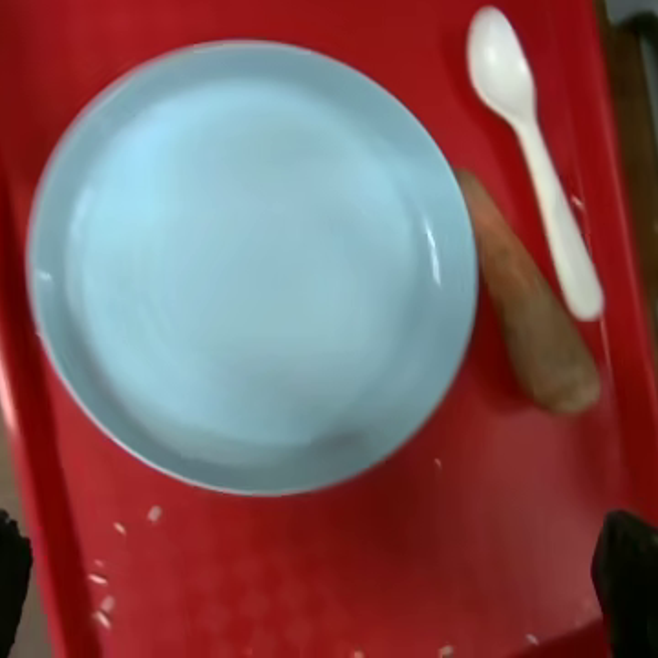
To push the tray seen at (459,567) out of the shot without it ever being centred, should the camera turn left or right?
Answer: left
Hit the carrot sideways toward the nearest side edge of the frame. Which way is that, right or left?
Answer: right
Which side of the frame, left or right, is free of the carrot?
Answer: left
